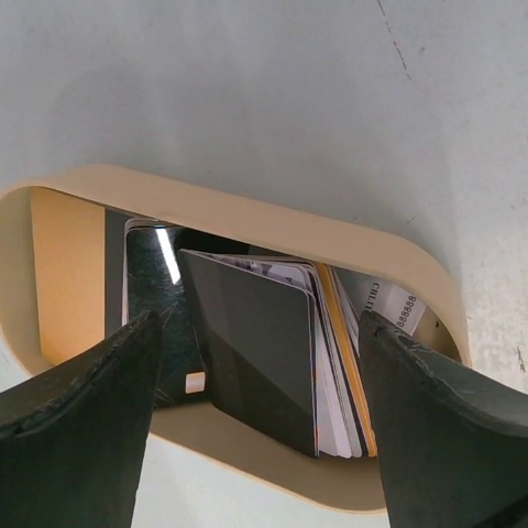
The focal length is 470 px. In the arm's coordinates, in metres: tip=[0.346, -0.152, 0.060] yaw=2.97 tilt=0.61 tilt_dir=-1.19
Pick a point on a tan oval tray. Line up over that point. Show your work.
Tan oval tray: at (338, 483)
Spot straight below the gripper: (268, 309)
Error right in the image ≈ 0.025 m
Error up in the image ≈ -0.074 m
Image right, in the arm's axes = (cos(yaw), sin(yaw)) = (cos(2.97), sin(2.97)) = (-0.985, 0.171)
Image up, in the arm's axes = (-sin(yaw), cos(yaw)) = (-0.171, -0.985)
Move = error right × image right + error up × image up = 0.025 × (-0.985, 0.171) + (-0.074) × (-0.171, -0.985) = (-0.012, 0.077) m
Target = tip + move = (0.346, -0.152) + (-0.012, 0.077) = (0.334, -0.075) m
Length of the move = √((-0.012)² + 0.077²) = 0.078 m
Lined up already (within 0.02 m)? 0.078 ≥ 0.02, so no
